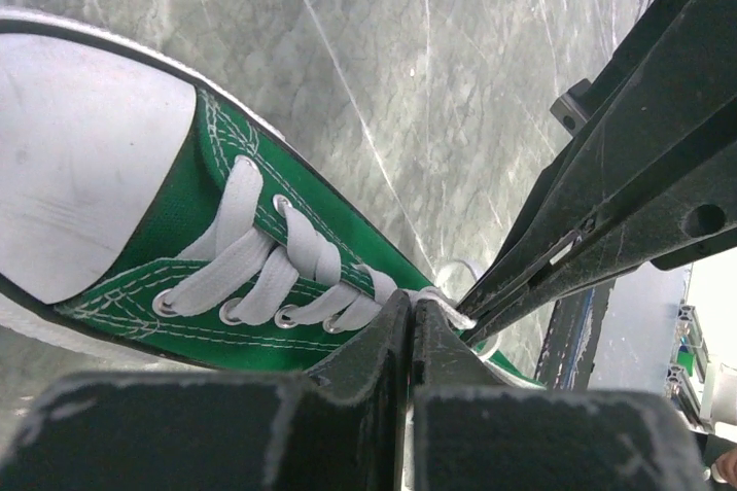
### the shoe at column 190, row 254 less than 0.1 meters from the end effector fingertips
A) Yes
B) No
A) Yes

